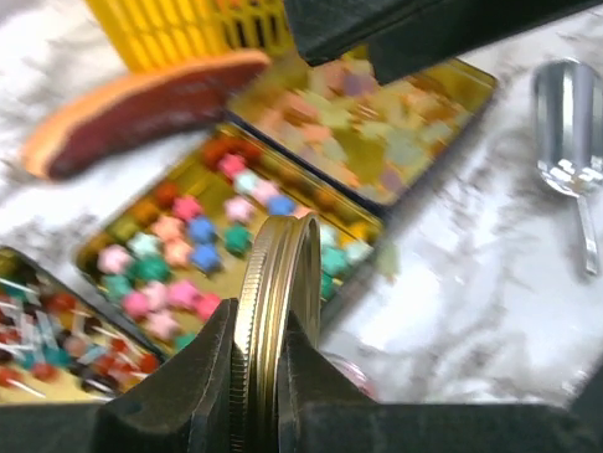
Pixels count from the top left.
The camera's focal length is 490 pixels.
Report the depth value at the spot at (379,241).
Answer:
34.8 cm.
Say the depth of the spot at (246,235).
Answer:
39.1 cm.
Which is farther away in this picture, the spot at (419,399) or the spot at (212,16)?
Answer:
The spot at (212,16).
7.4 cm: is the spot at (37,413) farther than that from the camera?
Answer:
No.
